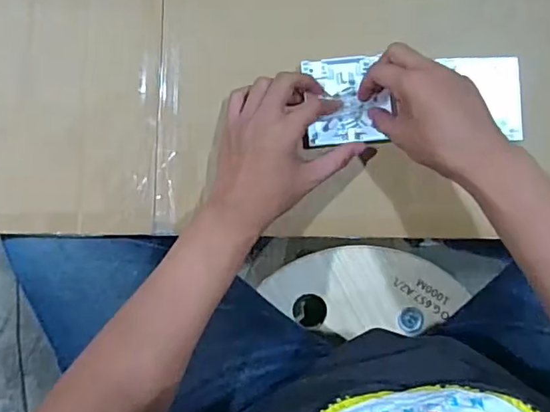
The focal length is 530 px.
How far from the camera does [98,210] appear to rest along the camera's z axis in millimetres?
548

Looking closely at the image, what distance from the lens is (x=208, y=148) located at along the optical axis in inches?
21.37

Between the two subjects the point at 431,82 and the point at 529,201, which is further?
the point at 431,82

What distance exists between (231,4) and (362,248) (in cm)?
30.9

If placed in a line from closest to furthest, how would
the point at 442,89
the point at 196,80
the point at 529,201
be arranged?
the point at 529,201 < the point at 442,89 < the point at 196,80

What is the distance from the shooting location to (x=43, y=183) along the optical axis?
0.547 metres

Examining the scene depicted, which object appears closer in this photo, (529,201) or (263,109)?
(529,201)

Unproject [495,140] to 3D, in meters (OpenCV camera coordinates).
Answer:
(0.178, -0.054, 0.419)

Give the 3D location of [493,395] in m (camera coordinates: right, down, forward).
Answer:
(0.138, 0.116, 0.351)

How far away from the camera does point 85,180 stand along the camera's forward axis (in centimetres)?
54.6

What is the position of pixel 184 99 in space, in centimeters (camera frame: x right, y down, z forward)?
(-9.1, -11.1, 53.9)

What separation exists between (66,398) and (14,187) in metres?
0.238

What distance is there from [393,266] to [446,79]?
247mm

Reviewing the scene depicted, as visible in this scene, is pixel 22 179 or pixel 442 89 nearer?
pixel 442 89

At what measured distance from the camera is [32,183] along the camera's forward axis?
54.7 cm

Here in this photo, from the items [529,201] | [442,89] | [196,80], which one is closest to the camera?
[529,201]

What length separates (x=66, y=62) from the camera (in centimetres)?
54.3

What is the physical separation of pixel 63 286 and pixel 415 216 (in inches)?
14.39

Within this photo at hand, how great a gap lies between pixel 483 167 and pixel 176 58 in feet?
1.036

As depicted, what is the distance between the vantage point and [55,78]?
0.546 m

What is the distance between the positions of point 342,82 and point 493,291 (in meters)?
0.274

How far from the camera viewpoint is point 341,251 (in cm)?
62.1

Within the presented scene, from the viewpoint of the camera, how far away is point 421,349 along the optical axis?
449mm
